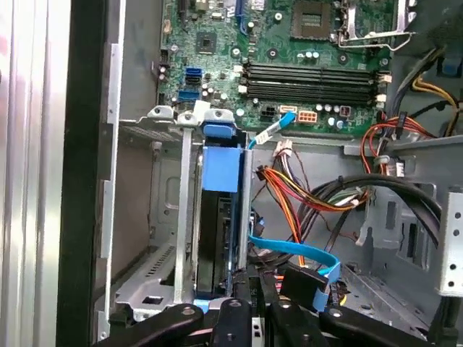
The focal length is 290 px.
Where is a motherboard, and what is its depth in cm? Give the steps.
Pixel: (262, 59)
Edges: (157, 68), (387, 68)
Apparent size = 387 - 157 = 230 px
True size ≈ 24.9 cm
Depth = focal length · true size / apparent size = 290 · 24.9 / 230 = 31.4 cm
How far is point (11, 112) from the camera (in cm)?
33.2
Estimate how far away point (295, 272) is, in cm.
12.7
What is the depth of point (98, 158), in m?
0.16
